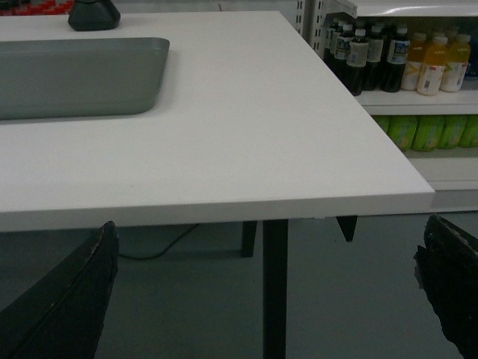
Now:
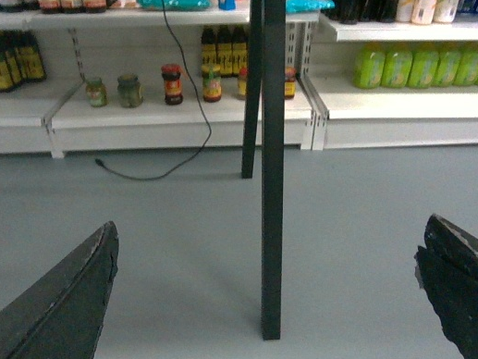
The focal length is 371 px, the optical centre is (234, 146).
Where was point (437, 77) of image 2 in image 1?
[443, 140]
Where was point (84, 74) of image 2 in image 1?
hidden
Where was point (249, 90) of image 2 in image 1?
hidden
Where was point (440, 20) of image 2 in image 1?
[447, 89]
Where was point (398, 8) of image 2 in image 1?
[403, 77]
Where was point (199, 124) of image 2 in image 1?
hidden
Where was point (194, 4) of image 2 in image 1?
hidden
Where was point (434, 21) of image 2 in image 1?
[440, 90]
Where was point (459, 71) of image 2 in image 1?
[464, 134]
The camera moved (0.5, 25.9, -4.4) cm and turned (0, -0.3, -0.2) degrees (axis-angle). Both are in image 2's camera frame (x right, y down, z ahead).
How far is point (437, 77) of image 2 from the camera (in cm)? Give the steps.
Match in image 1: (443, 140)
Lens distortion: small
Corrected for the turn = (443, 140) rotated by (0, 0.3, 0.2) degrees = (446, 141)
Shift in y = 141 - 77 = 64 px
Pixels from centre = 141 - 146 = -5 px
Depth = (focal length · move down - pixels from centre · move ahead) / shift = (371 · 25.9 - (-5) · (-4.4)) / 64 = (9608.9 - 22) / 64 = 9586.9 / 64 = 149.8 cm
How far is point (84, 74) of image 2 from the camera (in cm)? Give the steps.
Match in image 1: hidden, so can't triangulate
Estimated depth ≈ 163.7 cm
